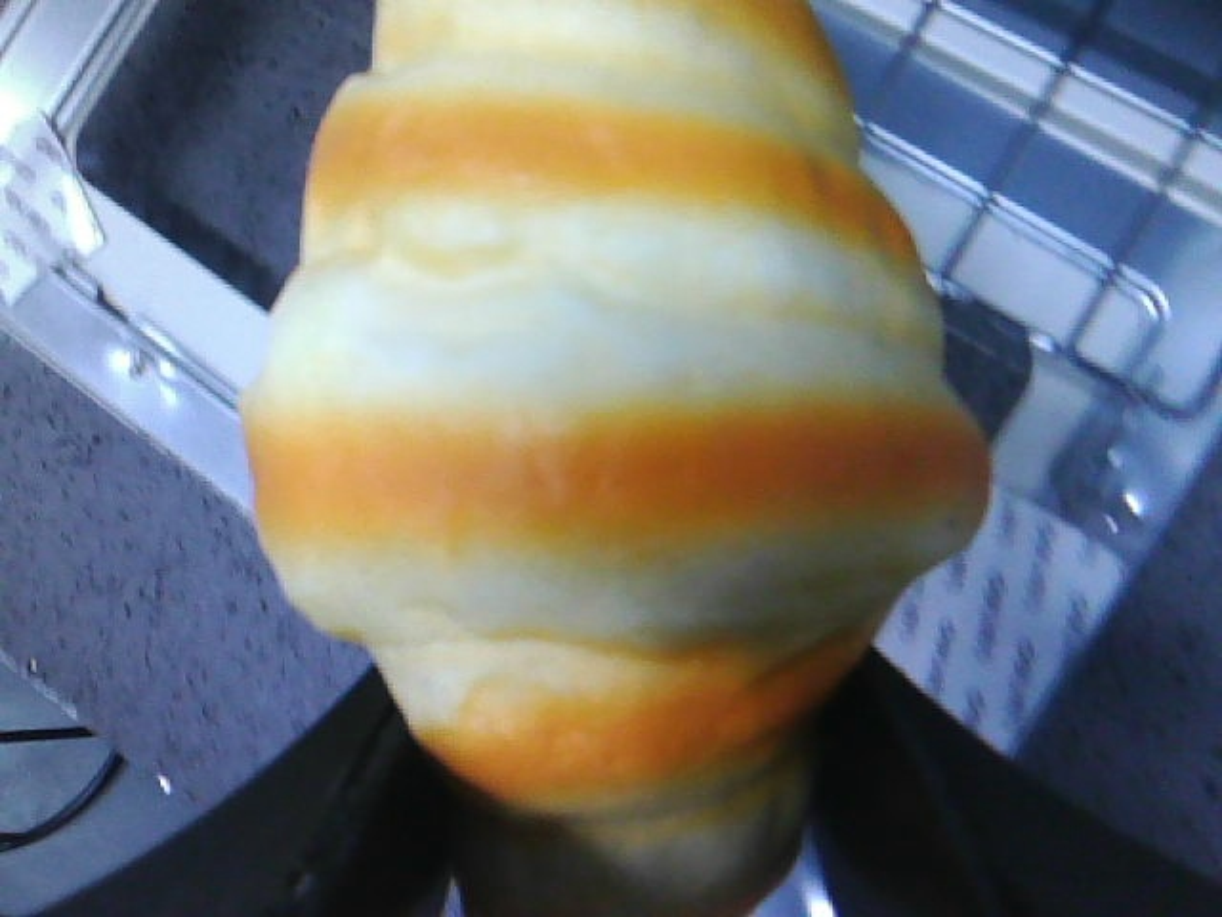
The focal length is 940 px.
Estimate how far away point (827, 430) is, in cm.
8.1
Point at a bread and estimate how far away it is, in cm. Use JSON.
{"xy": [613, 444], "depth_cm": 7.5}
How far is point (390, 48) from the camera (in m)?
0.09
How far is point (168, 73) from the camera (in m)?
0.25
